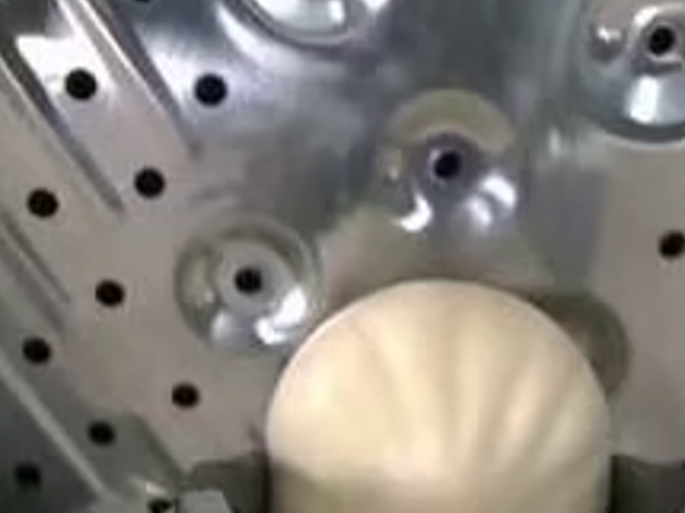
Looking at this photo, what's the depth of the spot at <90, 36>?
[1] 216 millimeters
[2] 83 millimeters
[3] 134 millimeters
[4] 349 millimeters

1

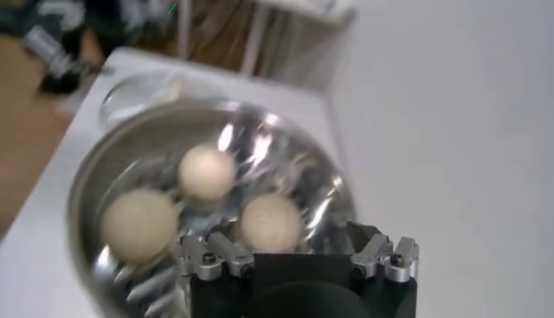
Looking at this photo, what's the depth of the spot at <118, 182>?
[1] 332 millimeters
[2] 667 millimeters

1

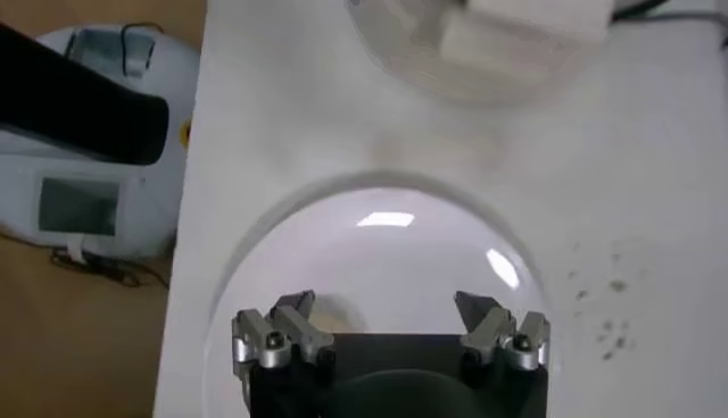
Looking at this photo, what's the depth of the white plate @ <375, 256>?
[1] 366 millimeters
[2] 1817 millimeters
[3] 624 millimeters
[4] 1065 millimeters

1

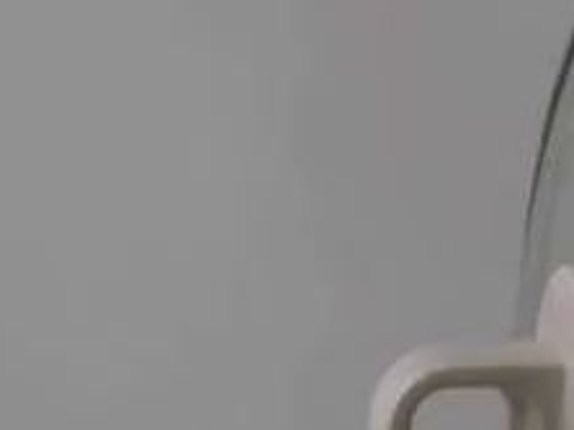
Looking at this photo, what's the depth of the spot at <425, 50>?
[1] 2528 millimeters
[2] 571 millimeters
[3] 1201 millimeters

2

